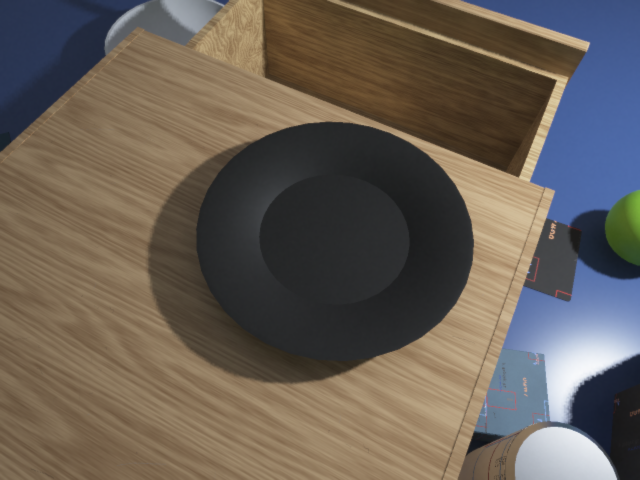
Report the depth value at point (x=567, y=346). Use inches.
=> Its depth is about 17.6 in.
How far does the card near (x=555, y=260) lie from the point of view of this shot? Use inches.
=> Around 19.3 in.
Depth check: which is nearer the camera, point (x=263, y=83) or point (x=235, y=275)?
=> Going with point (x=235, y=275).
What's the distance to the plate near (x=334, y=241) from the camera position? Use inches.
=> The plate near (x=334, y=241) sits about 11.7 in away.
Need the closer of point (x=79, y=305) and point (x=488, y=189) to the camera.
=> The closer one is point (x=79, y=305).
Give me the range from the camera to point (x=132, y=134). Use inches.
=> I'd say 13.4 in.
